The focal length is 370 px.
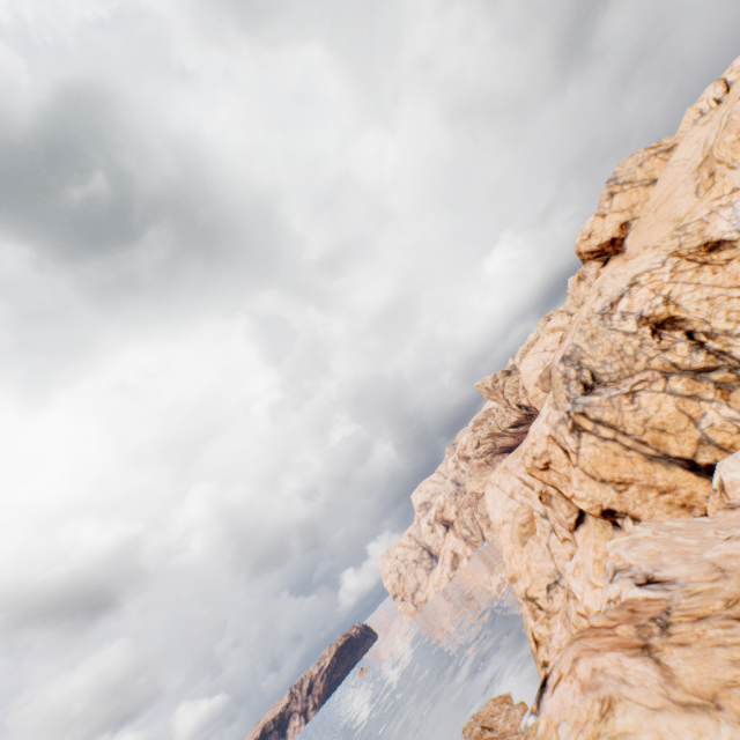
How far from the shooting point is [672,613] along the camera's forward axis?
10898 millimetres

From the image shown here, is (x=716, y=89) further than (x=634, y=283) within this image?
Yes

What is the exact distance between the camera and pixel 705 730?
7.60 metres

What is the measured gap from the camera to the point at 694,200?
29.3 meters

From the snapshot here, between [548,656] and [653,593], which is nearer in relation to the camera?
[653,593]

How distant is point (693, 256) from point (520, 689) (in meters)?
52.5

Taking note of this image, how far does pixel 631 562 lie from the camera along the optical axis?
1452 centimetres

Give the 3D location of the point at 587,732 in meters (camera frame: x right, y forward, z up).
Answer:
(5.12, 8.70, -8.52)

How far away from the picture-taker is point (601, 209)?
45781 millimetres

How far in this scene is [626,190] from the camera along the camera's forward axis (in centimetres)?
4344

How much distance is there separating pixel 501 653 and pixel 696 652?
64.3m

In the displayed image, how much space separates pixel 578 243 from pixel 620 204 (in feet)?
19.2

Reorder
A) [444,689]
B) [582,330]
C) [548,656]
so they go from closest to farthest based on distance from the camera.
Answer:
[582,330] < [548,656] < [444,689]

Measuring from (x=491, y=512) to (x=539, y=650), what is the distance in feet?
57.4

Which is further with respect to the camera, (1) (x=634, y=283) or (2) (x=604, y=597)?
(1) (x=634, y=283)

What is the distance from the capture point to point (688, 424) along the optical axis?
2295 cm

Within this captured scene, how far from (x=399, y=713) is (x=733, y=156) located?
10121cm

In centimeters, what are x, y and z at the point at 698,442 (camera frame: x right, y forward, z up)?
(2020, 2272, -444)

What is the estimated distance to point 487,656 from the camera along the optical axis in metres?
63.0

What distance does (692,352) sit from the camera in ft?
75.0

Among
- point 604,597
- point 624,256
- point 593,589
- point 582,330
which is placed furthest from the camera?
point 624,256

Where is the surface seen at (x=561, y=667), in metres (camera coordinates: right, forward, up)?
(5.94, 11.48, -9.24)

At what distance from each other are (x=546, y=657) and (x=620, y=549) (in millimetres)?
39692
